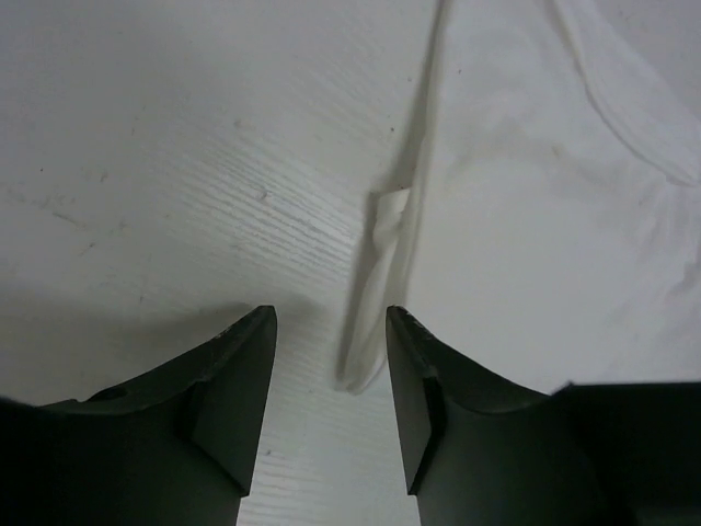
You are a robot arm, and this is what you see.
**Question:** Which is farther away in this picture, the surface at (52, 334) or the surface at (165, 424)? Reply in plain English.
**Answer:** The farther one is the surface at (52, 334).

**Question:** Of the surface at (422, 350) and the surface at (584, 53), which one is farther from the camera? Reply in plain English.
**Answer:** The surface at (584, 53) is the farther one.

**Question:** What distance separates the surface at (456, 44) from the camera? No need to be exact. Reply in plain English.
**Answer:** About 20 cm from the camera.

**Question:** The surface at (228, 447) vs the surface at (305, 439), which is nearer the lens? Reply in plain English.
**Answer:** The closer one is the surface at (228, 447).

**Question:** The surface at (228, 447) to the surface at (456, 44), how far? No need to be exact. Reply in plain English.
**Answer:** It's about 19 cm.

